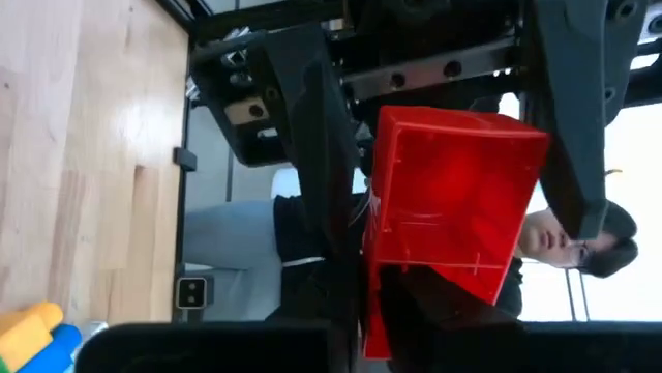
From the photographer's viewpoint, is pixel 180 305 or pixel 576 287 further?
pixel 576 287

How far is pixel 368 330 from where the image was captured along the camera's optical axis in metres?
0.09

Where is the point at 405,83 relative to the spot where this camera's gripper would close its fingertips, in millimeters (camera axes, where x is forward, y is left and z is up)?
(18, -17, 60)

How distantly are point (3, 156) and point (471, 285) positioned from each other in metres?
0.38

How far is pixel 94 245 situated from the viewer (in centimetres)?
36.4

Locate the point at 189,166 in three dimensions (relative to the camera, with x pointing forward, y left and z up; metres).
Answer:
(0.536, 0.231, 0.038)

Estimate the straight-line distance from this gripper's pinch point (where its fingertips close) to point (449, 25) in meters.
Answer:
0.08

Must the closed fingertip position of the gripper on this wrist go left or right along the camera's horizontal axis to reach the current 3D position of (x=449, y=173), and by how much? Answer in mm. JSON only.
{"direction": "right", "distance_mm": 17}

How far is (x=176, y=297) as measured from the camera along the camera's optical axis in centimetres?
49.4

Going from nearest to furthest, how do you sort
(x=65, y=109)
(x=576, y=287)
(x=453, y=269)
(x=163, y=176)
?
(x=453, y=269) < (x=65, y=109) < (x=163, y=176) < (x=576, y=287)

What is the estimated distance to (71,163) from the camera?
341 millimetres

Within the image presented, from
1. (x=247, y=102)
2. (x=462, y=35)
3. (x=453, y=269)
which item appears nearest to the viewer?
(x=453, y=269)

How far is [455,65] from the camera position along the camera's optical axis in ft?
0.40

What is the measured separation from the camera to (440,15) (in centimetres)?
11.8

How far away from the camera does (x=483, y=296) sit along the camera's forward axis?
0.08 m

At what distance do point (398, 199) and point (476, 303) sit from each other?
0.03 m

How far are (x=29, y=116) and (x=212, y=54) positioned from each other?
0.947 feet

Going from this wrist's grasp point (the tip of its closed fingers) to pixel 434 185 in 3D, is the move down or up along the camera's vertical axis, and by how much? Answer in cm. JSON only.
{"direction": "up", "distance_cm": 2.0}

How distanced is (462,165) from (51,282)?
0.39 metres

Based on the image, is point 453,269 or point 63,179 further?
point 63,179

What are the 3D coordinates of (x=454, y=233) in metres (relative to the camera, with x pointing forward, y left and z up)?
(0.086, -0.031, -0.011)

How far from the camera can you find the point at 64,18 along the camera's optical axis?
341 millimetres

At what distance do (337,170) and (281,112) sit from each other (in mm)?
47

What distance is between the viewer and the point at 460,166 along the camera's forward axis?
0.08 m

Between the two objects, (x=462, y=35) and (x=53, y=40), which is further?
(x=53, y=40)

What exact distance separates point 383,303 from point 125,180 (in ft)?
1.39

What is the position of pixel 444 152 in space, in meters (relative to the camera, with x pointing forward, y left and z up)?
(0.076, -0.025, 0.008)
